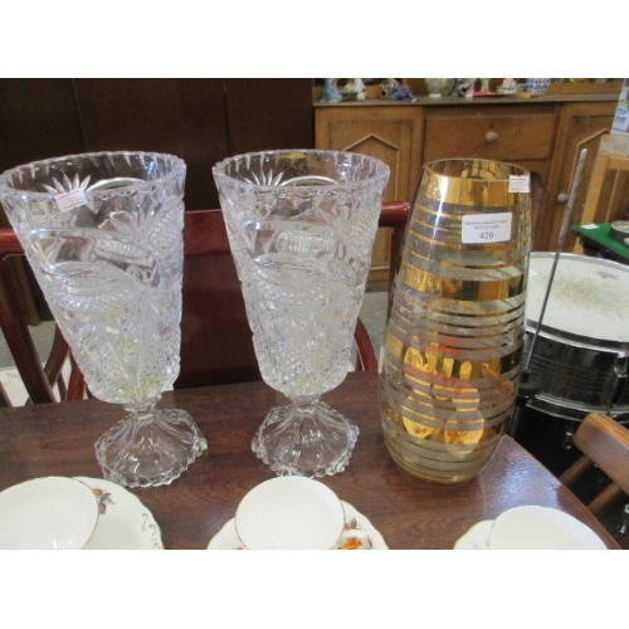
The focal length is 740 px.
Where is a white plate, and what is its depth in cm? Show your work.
Position in the image: (351, 522)
Edge pixels: (210, 540), (376, 530)
Apparent size = sqrt((376 - 210)**2 + (540 - 530)**2) = 166 px
Physical size ~ 14.4 cm
Distance from the camera = focal length * physical size / apparent size = 740 * 14.4 / 166 = 64.2 cm
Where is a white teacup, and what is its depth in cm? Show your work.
Position in the image: (292, 516)
Edge pixels: (235, 515), (366, 535)
Apparent size = sqrt((366 - 235)**2 + (535 - 515)**2) = 133 px
Physical size ~ 11.0 cm
Distance from the camera = focal length * physical size / apparent size = 740 * 11.0 / 133 = 61.2 cm
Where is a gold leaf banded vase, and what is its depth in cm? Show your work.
Position in the image: (457, 318)
Edge pixels: (434, 479), (479, 160)
Apparent size = sqrt((479 - 434)**2 + (479 - 160)**2) = 322 px
Physical size ~ 27.3 cm
Distance from the camera = focal length * physical size / apparent size = 740 * 27.3 / 322 = 62.7 cm
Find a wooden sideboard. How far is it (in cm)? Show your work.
Position in the image: (474, 136)
Edge pixels: (316, 139), (595, 149)
Apparent size = sqrt((595 - 316)**2 + (149 - 139)**2) = 279 px
Physical size ~ 85.2 cm
Distance from the camera = focal length * physical size / apparent size = 740 * 85.2 / 279 = 226.0 cm
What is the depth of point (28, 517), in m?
0.62
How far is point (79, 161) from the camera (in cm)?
72.9
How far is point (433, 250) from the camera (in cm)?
60.7
